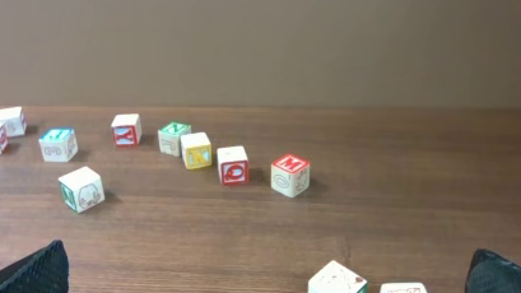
Compute the depth of the cat cube @ x=338, y=285 in camera coordinates. I need it in inches. 11.4 inches
vertical gripper-frame offset to the cat cube @ x=338, y=285? I need it in inches. down: 6.2 inches
What's the left-right separation from the fingertips to the cat cube @ x=338, y=285? I need it in inches. right: 1.9 inches
